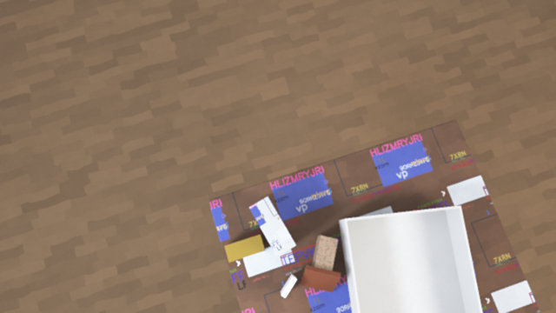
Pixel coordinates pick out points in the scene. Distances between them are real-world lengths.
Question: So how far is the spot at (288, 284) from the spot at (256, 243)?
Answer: Approx. 13.0 cm

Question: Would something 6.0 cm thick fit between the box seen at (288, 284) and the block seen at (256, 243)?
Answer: Yes

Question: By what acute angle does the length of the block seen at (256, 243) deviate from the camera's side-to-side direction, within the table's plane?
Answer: Approx. 18°

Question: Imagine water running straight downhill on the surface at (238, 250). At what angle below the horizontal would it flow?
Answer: Approx. 0°

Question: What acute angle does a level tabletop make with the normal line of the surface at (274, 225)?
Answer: Approx. 90°

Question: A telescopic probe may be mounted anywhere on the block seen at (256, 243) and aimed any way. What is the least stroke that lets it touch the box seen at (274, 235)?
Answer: Approx. 1.0 cm

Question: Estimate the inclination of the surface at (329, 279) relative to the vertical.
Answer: Approx. 33°

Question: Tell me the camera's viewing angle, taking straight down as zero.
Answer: Approx. 12°

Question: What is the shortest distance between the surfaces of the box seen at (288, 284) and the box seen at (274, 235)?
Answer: Approx. 6.1 cm

